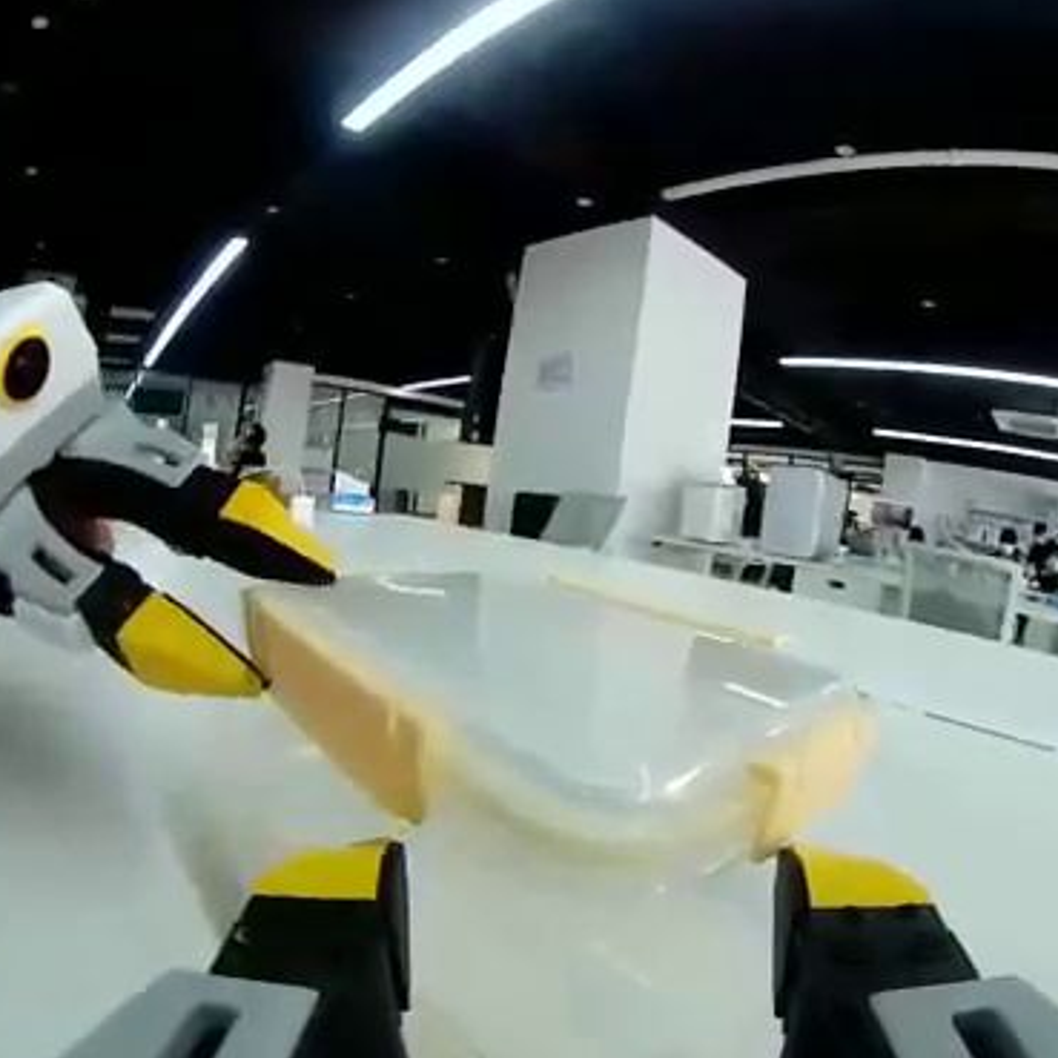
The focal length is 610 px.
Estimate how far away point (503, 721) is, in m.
0.108
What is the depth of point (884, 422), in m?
5.196
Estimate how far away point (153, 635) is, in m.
0.141
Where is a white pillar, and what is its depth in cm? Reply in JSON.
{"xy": [620, 377], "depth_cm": 304.9}
